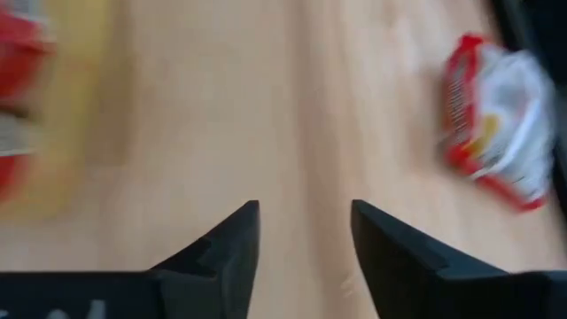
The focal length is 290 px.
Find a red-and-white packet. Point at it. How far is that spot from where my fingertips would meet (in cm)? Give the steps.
Where the fingertips would meet: pixel (308, 210), depth: about 10.9 cm
Red-and-white packet: pixel (499, 87), depth: about 24.0 cm
Ahead = object depth - fingertip depth = 24.0 - 10.9 = 13.1 cm
Right of the fingertips: about 17.3 cm
Down from the fingertips: about -8.1 cm
Distance = sqrt(ahead^2 + right^2 + down^2) = sqrt(13.1^2 + 17.3^2 + (-8.1)^2) = 23.2 cm
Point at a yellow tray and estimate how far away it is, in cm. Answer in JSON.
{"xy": [80, 19], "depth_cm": 18.1}
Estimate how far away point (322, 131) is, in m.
0.220
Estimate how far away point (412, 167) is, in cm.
24.1
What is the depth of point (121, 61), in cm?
18.3
